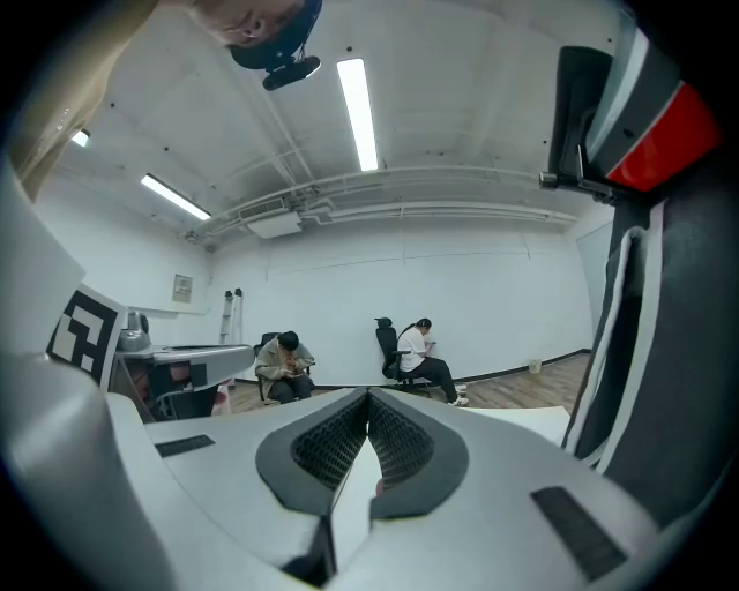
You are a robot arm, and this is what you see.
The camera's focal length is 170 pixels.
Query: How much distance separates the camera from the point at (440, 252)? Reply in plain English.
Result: That's 2.77 m.
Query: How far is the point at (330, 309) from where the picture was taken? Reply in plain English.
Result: It's about 2.76 m away.
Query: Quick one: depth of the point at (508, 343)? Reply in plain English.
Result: About 2.44 m from the camera.
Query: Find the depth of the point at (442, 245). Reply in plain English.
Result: Its depth is about 2.79 m.
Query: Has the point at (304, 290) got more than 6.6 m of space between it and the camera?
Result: nope
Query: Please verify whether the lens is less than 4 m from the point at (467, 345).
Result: yep
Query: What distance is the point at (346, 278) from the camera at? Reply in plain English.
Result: About 2.82 m.
